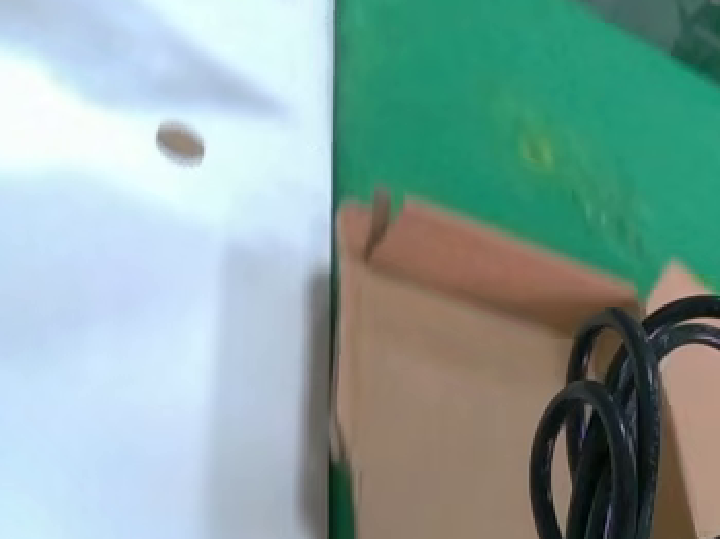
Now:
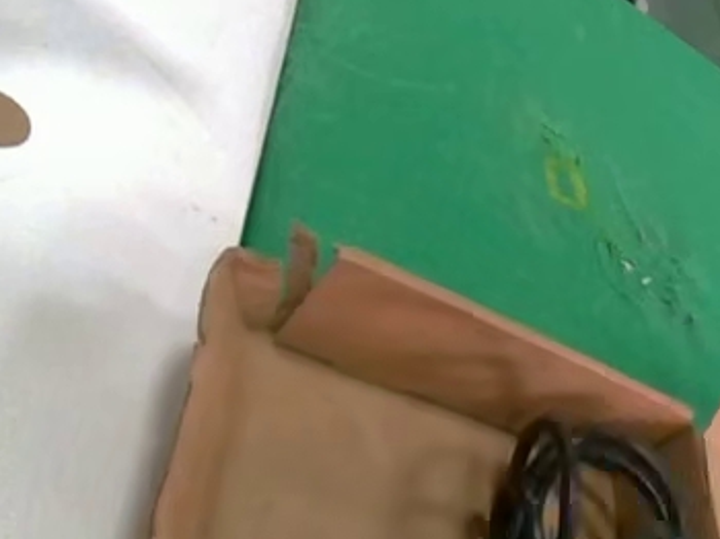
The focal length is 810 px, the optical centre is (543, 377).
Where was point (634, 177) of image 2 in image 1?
[589, 143]
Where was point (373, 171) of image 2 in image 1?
[405, 155]
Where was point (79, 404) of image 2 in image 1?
[268, 303]
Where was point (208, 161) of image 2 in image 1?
[304, 158]
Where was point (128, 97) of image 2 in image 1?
[250, 122]
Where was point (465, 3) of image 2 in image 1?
[449, 25]
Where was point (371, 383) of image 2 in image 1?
[427, 287]
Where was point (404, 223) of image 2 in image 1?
[430, 188]
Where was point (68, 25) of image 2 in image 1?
[207, 80]
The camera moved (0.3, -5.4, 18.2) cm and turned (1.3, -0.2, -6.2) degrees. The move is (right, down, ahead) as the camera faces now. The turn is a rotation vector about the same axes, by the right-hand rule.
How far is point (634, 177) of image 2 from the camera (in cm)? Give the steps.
Same point in image 1: (589, 143)
Lens distortion: small
Corrected for the turn = (589, 143) rotated by (-1.3, 0.2, 6.2) degrees = (615, 169)
Shift in x = 615 - 634 = -19 px
Pixels from centre = 615 - 543 = 72 px
Depth = (focal length * move right - pixels from centre * move ahead) / shift = (810 * 0.3 - 72 * 18.2) / (-19) = (243 - 1310.4) / (-19) = -1067.4 / (-19) = 56.2 cm
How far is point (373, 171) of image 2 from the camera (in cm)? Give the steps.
Same point in image 1: (405, 155)
Lens distortion: small
Corrected for the turn = (405, 155) rotated by (-1.3, 0.2, 6.2) degrees = (432, 161)
Shift in x = 432 - 373 = 59 px
Pixels from centre = 432 - 543 = -111 px
Depth = (focal length * move right - pixels from centre * move ahead) / shift = (810 * 0.3 - (-111) * 18.2) / 59 = (243 - (-2020.2)) / 59 = 2263.2 / 59 = 38.4 cm
